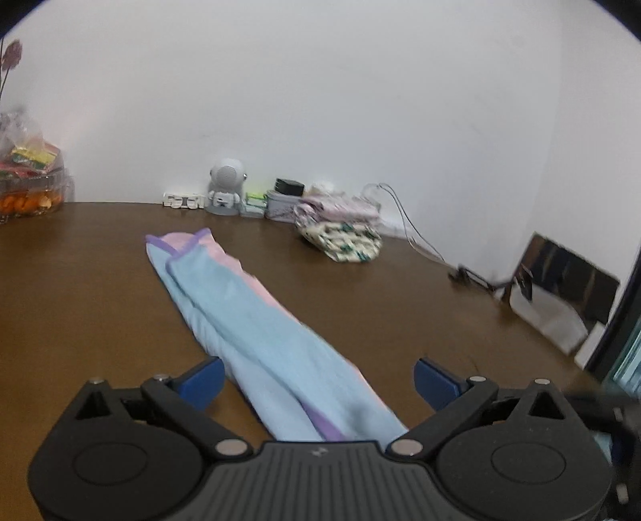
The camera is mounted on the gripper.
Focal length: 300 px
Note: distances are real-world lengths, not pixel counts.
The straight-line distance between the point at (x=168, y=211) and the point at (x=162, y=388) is 0.625 m.
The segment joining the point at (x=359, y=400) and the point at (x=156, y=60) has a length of 0.792 m.
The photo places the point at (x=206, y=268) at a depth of 0.373 m.
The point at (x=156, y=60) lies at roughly 0.467 m from the camera.
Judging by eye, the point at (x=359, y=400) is 0.230 m from the camera.
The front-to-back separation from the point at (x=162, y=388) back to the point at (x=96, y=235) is 0.318 m.
